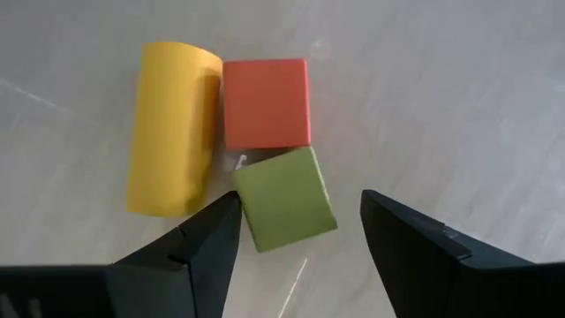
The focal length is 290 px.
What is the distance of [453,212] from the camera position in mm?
126

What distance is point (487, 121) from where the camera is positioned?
12.6 cm

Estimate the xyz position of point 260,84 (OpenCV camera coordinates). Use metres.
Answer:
(-0.007, -0.023, 0.093)

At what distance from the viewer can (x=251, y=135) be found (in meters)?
0.094

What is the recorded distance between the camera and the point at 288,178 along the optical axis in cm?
9.5

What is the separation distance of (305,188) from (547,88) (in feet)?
0.399

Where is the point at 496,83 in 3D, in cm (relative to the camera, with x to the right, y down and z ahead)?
(9.6, -3.2, 12.6)

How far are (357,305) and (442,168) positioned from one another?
7.1 centimetres

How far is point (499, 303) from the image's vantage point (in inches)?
1.90

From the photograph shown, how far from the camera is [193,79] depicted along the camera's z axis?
10.0 cm

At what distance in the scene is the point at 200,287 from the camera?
66 millimetres

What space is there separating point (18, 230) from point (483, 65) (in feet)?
0.710

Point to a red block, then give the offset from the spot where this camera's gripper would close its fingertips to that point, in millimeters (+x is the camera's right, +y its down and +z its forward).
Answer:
[265,102], offset (-16, -36, -16)

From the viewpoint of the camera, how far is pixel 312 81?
12.5 cm

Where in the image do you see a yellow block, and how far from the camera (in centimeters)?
(172, 129), 9.7 centimeters

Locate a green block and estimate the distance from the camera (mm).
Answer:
(284, 198), 95 mm

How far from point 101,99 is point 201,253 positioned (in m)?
0.095
